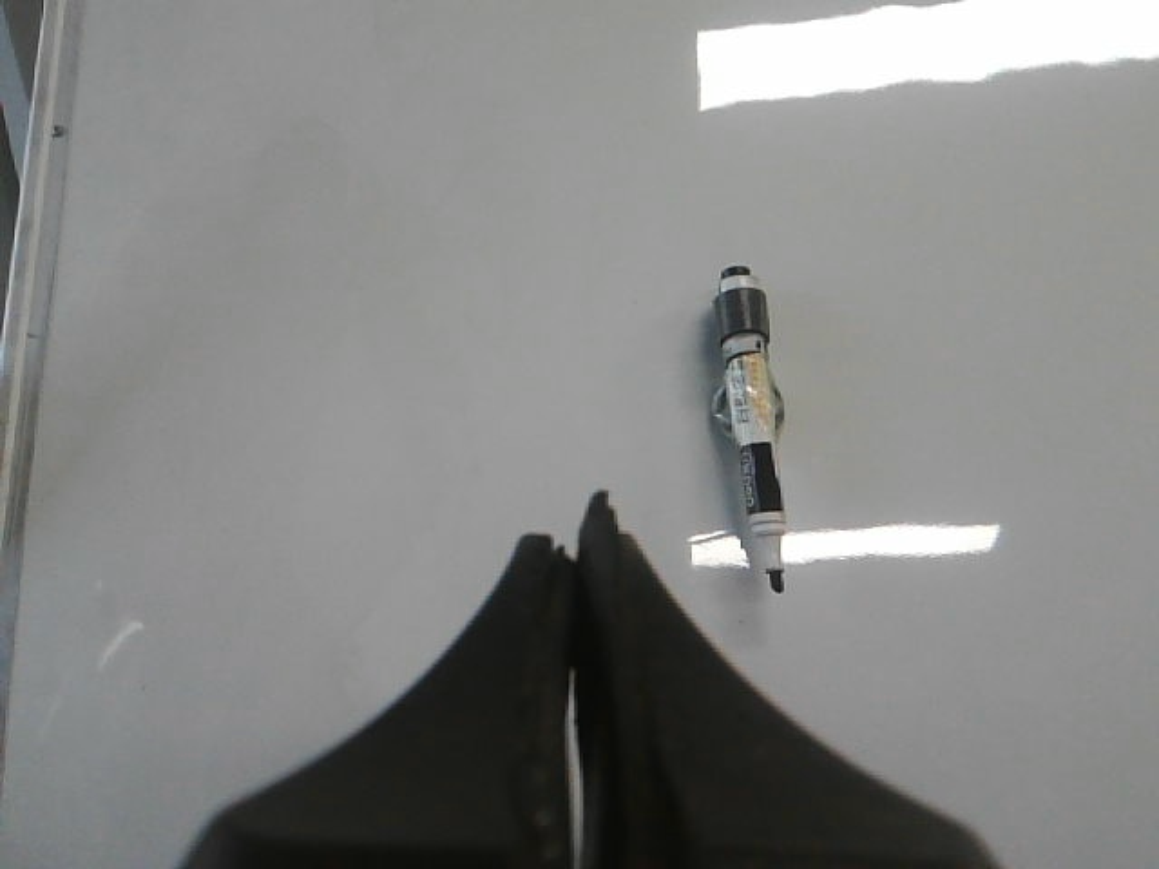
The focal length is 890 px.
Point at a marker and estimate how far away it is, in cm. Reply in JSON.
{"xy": [743, 308], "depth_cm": 37.2}
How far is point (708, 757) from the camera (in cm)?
6.9
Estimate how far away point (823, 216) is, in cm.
40.7
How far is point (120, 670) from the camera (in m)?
0.373
